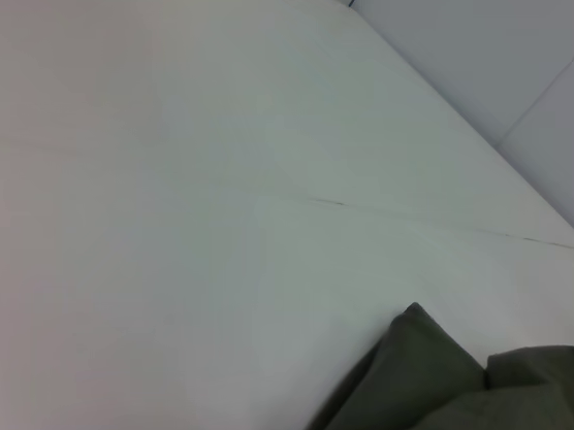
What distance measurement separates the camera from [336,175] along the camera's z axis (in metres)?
0.494

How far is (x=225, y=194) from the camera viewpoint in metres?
0.375

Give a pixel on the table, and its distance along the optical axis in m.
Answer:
(202, 221), 0.339 m

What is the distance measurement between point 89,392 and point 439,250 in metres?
0.338

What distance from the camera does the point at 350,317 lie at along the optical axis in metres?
0.350

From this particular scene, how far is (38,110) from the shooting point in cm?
33.1

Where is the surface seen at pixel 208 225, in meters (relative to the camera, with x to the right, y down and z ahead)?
(-0.043, 0.006, 0.339)

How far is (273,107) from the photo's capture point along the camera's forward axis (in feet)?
1.741

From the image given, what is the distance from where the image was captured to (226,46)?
0.580m

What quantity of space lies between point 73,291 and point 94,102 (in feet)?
0.516

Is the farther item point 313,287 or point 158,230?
point 313,287

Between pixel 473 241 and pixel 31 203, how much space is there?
0.395m

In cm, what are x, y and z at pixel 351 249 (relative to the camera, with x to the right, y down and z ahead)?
(4.2, 2.2, 41.3)

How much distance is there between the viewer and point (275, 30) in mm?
719

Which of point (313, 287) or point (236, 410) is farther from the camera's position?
point (313, 287)

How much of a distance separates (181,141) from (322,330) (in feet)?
0.500

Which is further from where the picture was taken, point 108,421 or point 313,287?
point 313,287

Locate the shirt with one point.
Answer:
(460,396)

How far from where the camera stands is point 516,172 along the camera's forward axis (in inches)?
33.63
